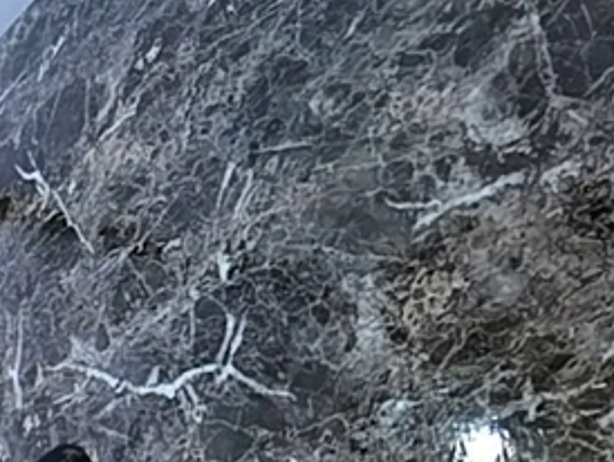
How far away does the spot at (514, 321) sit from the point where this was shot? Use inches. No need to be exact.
10 in
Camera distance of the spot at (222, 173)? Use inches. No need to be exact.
15 in
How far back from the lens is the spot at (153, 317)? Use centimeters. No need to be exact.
40 cm
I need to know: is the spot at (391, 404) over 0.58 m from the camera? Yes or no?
no
